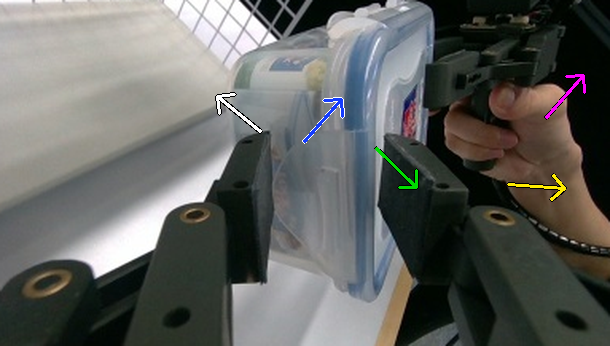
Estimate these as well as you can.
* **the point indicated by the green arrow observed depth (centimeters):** 8.5
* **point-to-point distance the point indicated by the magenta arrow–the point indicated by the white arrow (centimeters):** 119.5
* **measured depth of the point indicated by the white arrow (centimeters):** 36.1
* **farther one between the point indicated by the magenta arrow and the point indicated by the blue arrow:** point indicated by the magenta arrow
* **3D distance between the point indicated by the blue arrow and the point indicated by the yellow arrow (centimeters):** 25.9
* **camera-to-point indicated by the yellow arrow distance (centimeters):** 27.2
